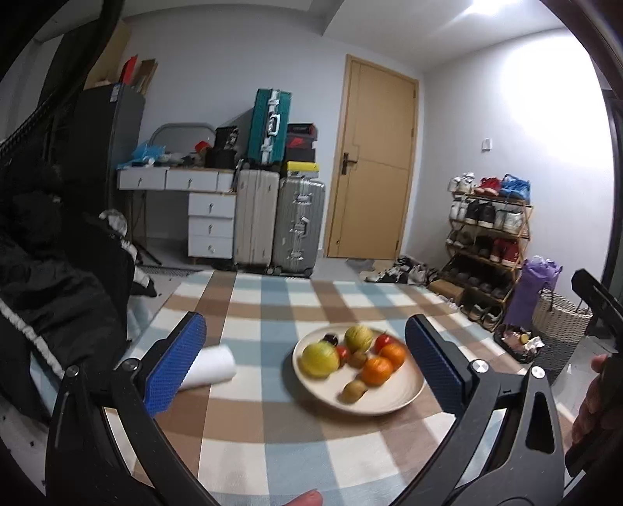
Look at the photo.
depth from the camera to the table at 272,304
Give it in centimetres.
around 52.4 centimetres

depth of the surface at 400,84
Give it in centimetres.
around 222.5 centimetres

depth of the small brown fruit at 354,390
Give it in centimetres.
around 26.7 centimetres

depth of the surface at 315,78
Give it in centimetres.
around 201.5 centimetres

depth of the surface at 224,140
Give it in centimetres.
around 160.1 centimetres

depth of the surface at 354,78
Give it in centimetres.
around 209.6 centimetres

